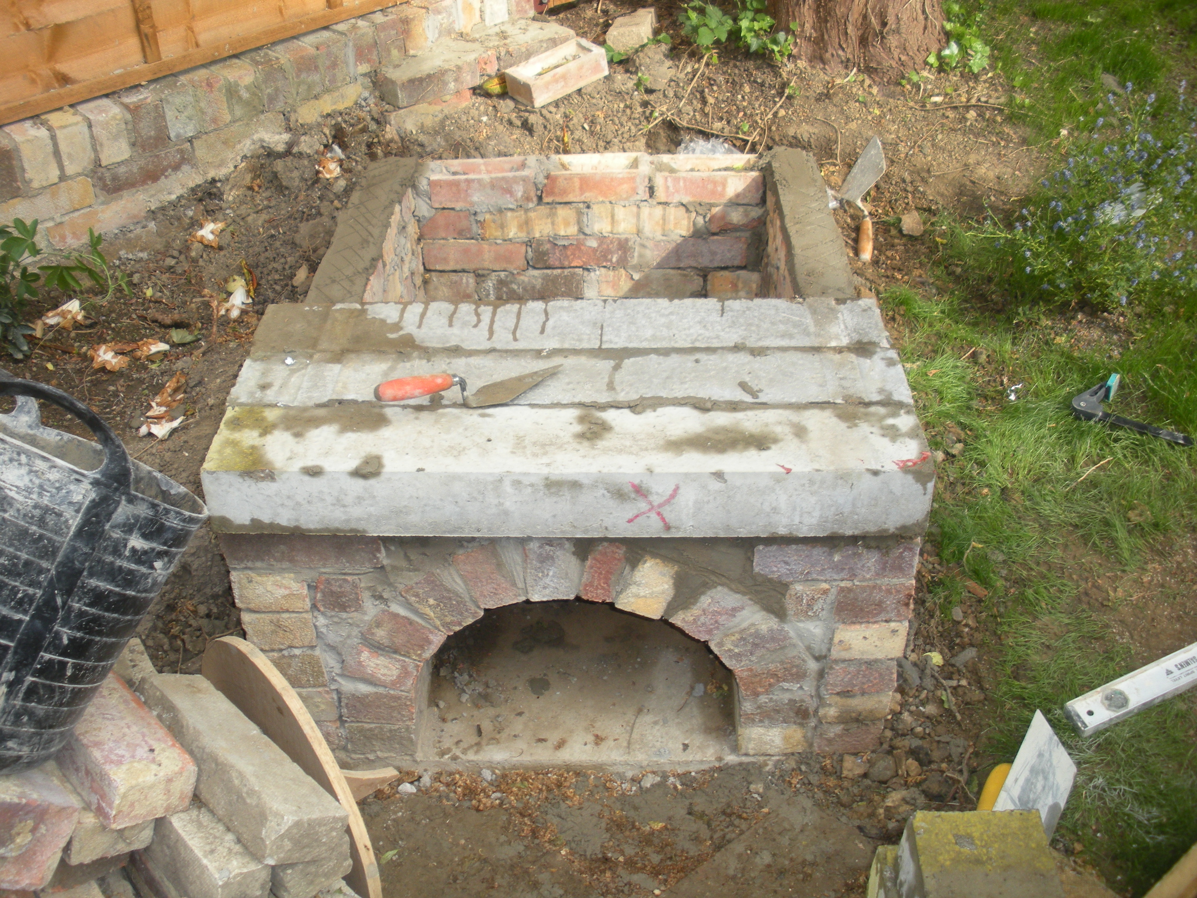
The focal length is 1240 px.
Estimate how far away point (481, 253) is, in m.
2.62
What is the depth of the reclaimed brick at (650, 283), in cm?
274.8
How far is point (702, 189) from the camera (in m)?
2.49
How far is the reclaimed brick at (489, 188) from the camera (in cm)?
252.5
